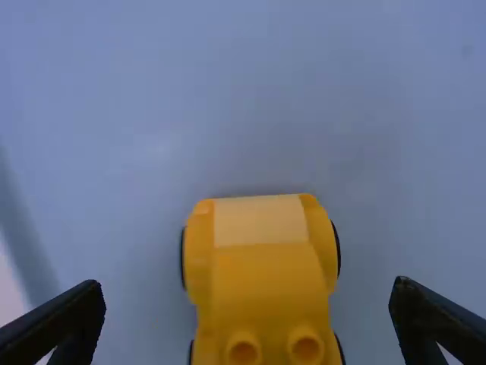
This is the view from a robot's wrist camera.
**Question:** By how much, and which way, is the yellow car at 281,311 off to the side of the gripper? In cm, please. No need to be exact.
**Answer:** right by 1

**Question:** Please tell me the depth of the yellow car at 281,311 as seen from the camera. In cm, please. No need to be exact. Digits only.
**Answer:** 9

